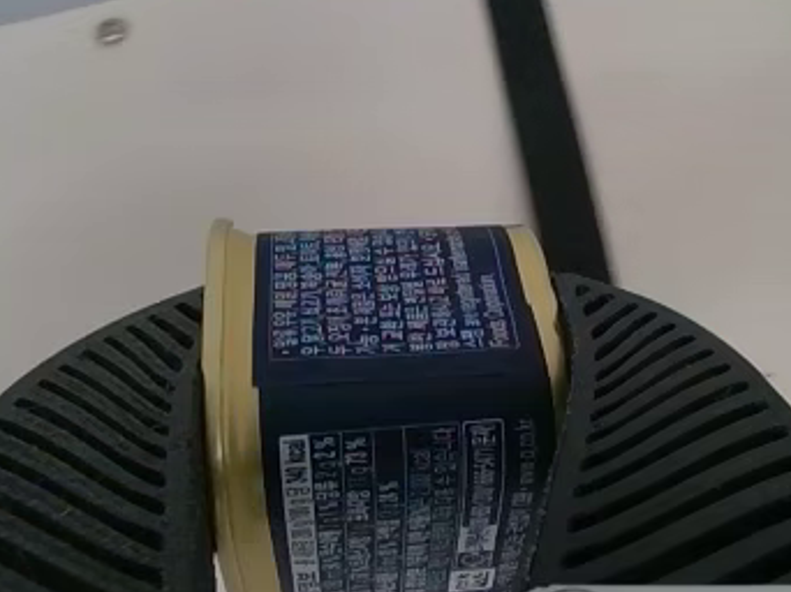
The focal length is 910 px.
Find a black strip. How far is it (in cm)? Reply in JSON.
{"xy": [540, 112], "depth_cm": 34.3}
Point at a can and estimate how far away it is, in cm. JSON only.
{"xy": [387, 361], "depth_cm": 10.7}
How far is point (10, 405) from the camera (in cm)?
9.6
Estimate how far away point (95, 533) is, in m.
0.081
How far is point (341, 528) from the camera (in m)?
0.108
